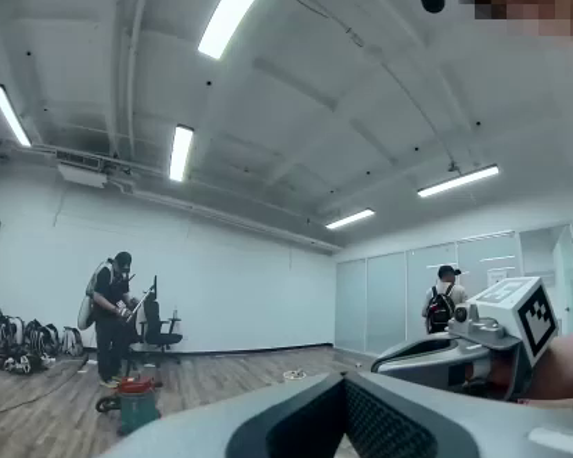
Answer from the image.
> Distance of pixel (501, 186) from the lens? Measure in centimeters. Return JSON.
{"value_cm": 260}
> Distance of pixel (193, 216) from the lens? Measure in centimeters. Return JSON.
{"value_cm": 456}
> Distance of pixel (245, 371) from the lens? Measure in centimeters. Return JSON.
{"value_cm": 298}
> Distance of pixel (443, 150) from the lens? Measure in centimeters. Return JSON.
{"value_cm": 281}
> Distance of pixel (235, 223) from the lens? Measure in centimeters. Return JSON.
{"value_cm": 459}
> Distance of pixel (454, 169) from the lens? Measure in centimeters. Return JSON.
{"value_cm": 212}
